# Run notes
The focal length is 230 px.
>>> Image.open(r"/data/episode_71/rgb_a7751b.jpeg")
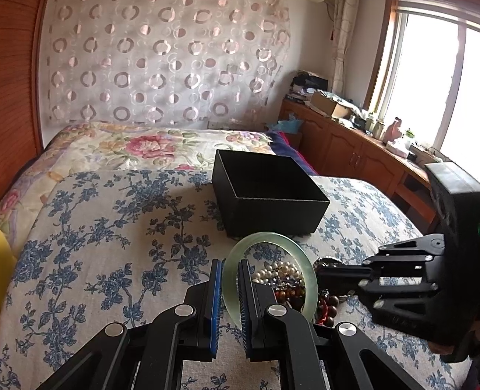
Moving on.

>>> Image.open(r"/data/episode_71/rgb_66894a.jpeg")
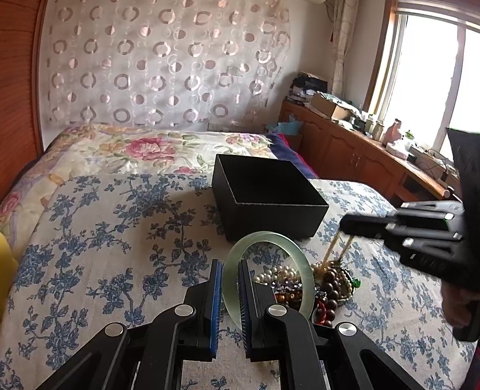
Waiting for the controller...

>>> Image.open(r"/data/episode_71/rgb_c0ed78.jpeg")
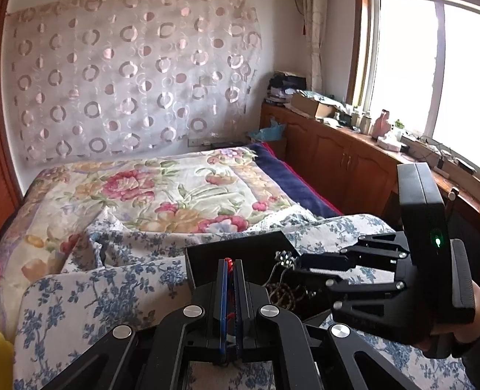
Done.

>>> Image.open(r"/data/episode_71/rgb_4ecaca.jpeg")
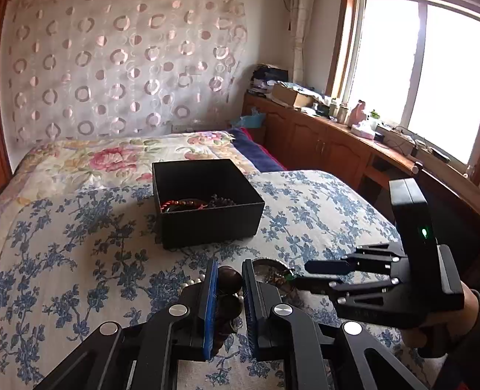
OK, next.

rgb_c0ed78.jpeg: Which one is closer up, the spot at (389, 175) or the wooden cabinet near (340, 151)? Of the spot at (389, 175) and the wooden cabinet near (340, 151), the lower depth value goes to the spot at (389, 175).
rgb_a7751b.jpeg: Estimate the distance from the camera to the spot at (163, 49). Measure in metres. Relative to the camera, the spot at (163, 49) sits at a depth of 1.59 m.
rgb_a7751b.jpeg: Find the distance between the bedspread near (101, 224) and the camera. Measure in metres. Along the camera's viewing axis, the bedspread near (101, 224) is 0.23 m out.
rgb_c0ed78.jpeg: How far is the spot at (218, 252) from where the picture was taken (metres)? From the lens, the spot at (218, 252) is about 0.26 m away.
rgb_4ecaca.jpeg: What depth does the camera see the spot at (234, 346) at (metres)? The range from the camera to the spot at (234, 346) is 0.17 m.
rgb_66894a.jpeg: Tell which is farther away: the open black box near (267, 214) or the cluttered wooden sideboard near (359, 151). Of the pair the open black box near (267, 214) and the cluttered wooden sideboard near (359, 151), the one farther out is the cluttered wooden sideboard.
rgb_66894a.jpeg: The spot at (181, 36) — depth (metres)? The distance between the lens and the spot at (181, 36) is 1.58 m.
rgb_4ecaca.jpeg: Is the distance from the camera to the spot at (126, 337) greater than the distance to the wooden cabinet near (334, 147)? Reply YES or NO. NO
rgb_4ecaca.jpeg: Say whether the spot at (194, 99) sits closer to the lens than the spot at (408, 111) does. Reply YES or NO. NO
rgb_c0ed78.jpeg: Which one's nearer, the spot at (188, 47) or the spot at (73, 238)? Between the spot at (188, 47) and the spot at (73, 238), the one more in the foreground is the spot at (73, 238).
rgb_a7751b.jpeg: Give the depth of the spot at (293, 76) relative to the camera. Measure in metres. The depth of the spot at (293, 76) is 2.14 m.
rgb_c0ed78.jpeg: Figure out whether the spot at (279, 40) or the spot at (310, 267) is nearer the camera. Between the spot at (310, 267) and the spot at (279, 40), the one that comes first in depth is the spot at (310, 267).
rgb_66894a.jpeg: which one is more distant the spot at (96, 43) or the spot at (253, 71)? Seen from the camera, of the spot at (96, 43) and the spot at (253, 71) the further one is the spot at (253, 71).
